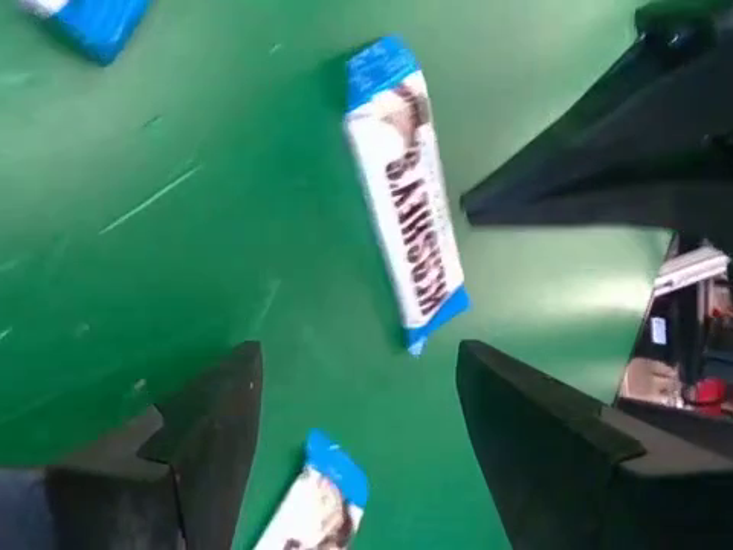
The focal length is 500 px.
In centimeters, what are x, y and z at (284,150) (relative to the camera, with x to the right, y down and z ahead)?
(-1.9, -2.9, 11.4)

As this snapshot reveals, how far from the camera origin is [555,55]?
0.745 ft

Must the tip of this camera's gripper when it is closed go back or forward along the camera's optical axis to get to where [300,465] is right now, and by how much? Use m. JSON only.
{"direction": "forward", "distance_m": 0.021}

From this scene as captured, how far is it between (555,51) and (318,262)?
167 mm

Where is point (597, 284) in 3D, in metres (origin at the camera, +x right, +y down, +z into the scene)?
(0.146, 0.006, 0.327)

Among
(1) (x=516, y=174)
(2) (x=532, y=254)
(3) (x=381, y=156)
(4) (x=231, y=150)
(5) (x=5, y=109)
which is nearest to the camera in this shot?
(5) (x=5, y=109)

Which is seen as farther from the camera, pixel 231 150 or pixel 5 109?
pixel 231 150

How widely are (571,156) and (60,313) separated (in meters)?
0.131

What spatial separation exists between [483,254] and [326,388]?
3.68 inches

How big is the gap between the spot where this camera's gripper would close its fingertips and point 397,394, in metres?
0.059

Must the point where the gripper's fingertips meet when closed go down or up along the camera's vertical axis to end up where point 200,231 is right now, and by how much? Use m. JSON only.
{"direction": "up", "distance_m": 0.029}

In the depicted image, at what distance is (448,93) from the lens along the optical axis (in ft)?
0.539

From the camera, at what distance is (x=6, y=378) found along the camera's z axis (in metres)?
0.074

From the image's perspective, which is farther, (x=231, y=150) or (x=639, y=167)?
(x=639, y=167)

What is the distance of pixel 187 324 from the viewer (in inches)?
3.89

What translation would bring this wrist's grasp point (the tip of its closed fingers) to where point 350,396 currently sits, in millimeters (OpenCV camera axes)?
(-5, 15, 35)

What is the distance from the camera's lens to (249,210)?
10.9 centimetres

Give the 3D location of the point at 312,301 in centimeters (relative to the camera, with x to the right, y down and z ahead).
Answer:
(-1.4, 0.7, 12.8)

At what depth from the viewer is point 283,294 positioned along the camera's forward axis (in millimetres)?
120

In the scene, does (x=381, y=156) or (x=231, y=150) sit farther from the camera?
(x=381, y=156)

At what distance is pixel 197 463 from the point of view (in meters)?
0.063

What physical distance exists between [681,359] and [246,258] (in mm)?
695

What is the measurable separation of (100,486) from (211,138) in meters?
0.076

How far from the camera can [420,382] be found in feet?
0.573

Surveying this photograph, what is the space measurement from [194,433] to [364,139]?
0.279 feet

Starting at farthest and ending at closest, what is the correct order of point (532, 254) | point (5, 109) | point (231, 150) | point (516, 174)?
1. point (532, 254)
2. point (516, 174)
3. point (231, 150)
4. point (5, 109)

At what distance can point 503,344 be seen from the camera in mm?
224
